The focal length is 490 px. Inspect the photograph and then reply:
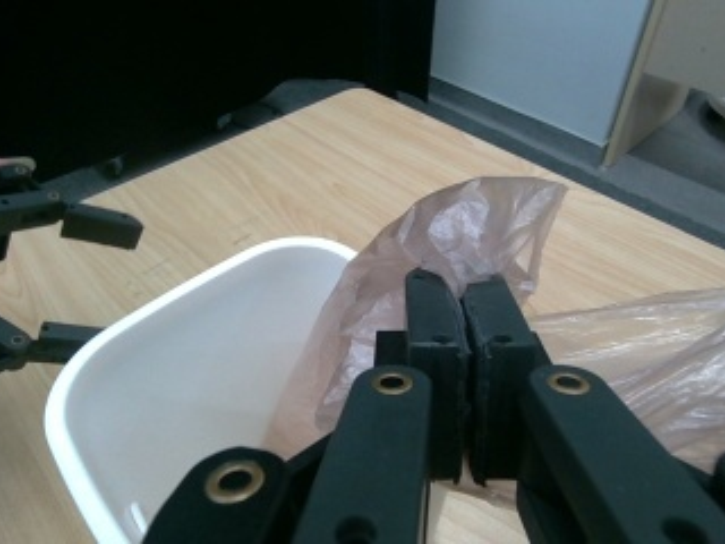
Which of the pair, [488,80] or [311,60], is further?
[488,80]

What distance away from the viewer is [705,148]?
1.664 meters

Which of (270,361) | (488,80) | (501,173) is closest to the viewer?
(270,361)

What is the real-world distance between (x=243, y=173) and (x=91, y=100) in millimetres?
1000

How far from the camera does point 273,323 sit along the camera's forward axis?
24.0 centimetres

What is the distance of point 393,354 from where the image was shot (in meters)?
0.089

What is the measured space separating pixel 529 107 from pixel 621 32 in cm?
40.3

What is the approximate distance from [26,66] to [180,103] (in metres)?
0.372

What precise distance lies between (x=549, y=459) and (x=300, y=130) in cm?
59.6

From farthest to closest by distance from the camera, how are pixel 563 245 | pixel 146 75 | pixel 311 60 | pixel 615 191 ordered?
pixel 311 60 > pixel 615 191 > pixel 146 75 > pixel 563 245

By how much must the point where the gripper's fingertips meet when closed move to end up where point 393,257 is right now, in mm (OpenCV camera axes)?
(-10, -13, 28)

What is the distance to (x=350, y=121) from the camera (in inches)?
24.75

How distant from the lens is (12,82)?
1.184 m

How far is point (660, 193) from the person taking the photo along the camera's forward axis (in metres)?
1.496

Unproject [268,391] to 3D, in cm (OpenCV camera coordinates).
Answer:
(-4.7, 6.0, 25.4)

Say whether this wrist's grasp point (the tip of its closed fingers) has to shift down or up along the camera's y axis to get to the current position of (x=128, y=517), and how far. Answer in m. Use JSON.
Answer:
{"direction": "down", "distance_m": 0.064}

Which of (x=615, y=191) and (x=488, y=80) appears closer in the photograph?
(x=615, y=191)

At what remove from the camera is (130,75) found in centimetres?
133.5

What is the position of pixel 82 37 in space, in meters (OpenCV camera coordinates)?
(-0.658, -0.555, 1.219)

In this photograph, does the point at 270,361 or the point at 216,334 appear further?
the point at 270,361

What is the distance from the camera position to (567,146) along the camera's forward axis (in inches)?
65.10

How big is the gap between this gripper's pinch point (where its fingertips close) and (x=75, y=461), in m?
0.121

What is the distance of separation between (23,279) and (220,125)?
130.7 cm

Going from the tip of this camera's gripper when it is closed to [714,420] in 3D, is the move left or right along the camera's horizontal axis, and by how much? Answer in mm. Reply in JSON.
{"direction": "right", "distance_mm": 63}

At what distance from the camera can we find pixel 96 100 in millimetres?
1320

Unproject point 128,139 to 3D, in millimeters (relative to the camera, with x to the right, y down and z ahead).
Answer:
(-653, -372, 1436)

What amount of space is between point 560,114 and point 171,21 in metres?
1.220
